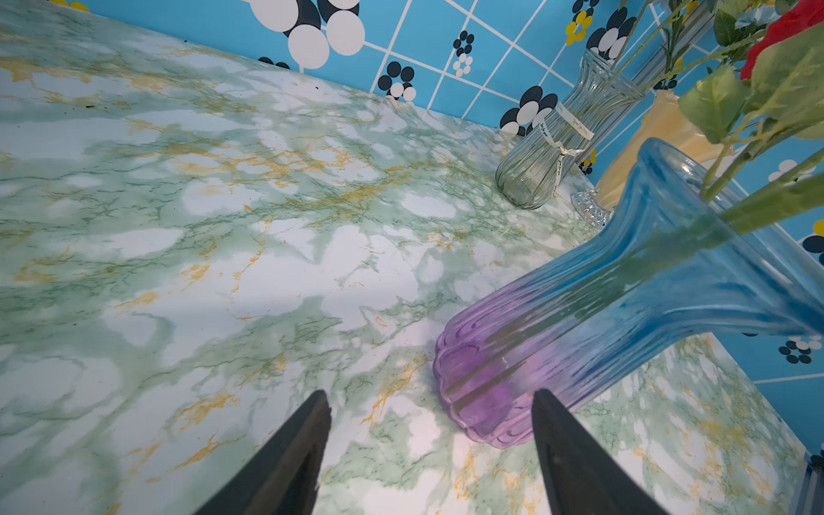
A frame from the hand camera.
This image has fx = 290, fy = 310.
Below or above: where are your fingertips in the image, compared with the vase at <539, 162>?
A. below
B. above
A

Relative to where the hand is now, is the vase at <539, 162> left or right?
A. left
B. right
B

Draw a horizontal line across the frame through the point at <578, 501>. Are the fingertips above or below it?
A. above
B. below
A

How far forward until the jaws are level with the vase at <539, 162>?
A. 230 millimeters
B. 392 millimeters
B

